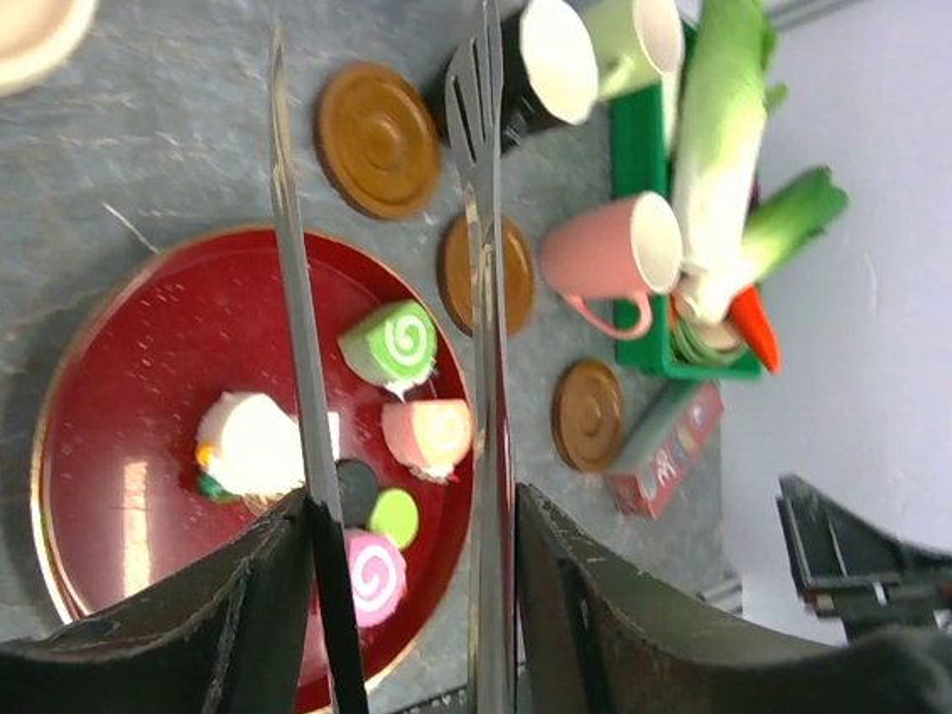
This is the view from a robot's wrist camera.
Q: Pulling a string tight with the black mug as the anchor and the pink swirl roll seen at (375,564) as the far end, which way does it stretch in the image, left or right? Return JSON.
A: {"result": "left"}
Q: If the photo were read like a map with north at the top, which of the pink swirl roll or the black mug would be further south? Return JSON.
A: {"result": "the pink swirl roll"}
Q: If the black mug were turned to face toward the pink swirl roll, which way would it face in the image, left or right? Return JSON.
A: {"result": "left"}
